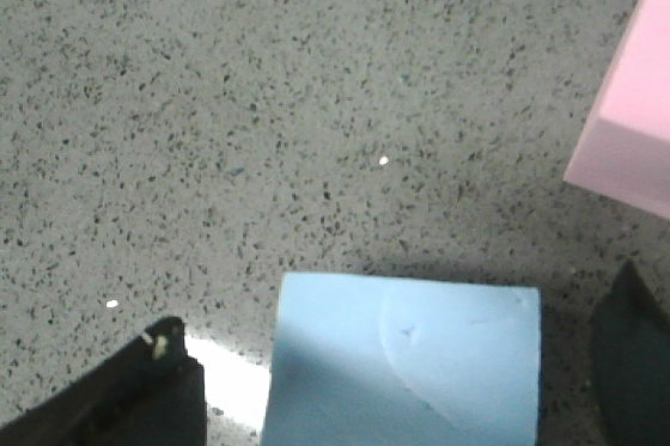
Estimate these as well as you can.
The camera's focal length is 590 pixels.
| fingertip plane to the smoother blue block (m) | 0.010 |
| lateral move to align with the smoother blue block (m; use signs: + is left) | -0.003 |
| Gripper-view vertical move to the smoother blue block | down |
